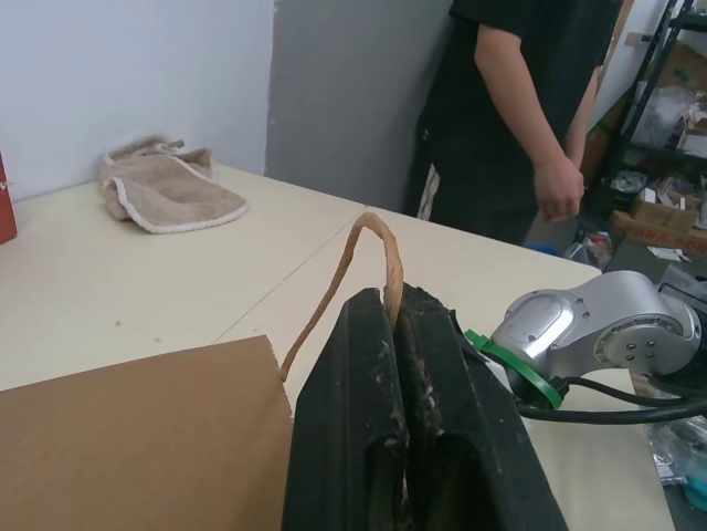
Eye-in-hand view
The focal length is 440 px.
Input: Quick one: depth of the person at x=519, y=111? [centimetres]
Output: about 80.7 cm
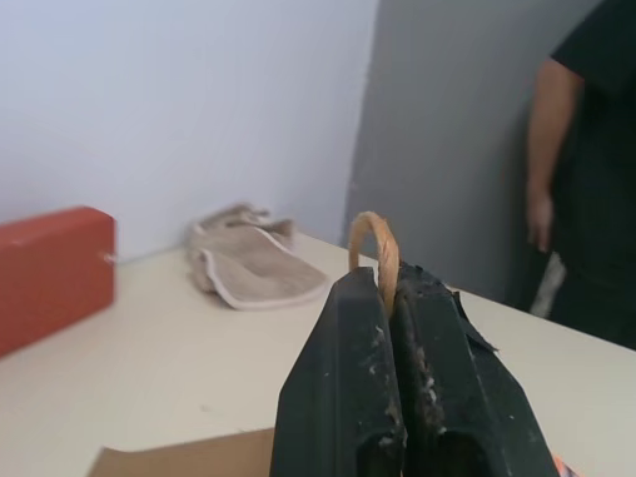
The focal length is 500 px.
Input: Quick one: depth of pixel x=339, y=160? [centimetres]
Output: about 105.6 cm
